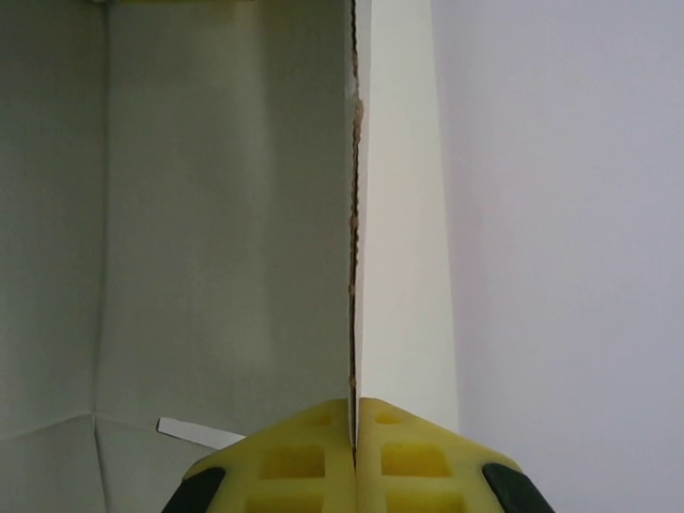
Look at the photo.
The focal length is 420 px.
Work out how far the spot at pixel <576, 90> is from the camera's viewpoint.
41.2 cm
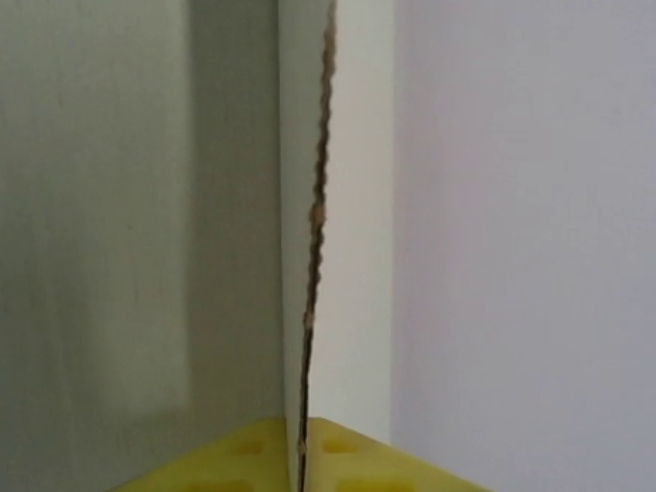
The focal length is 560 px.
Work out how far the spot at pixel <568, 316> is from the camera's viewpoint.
44.2 cm
